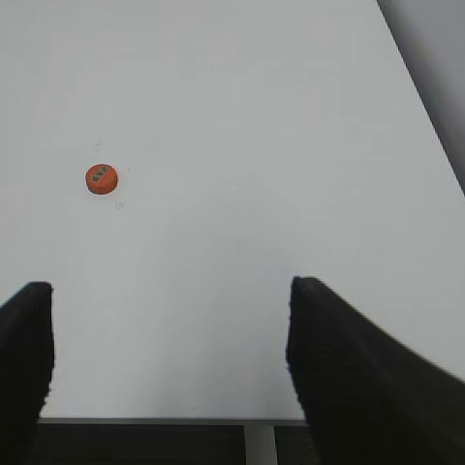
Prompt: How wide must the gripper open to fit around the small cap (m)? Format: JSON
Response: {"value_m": 0.03}

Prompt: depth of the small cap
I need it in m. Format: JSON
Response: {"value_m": 0.43}

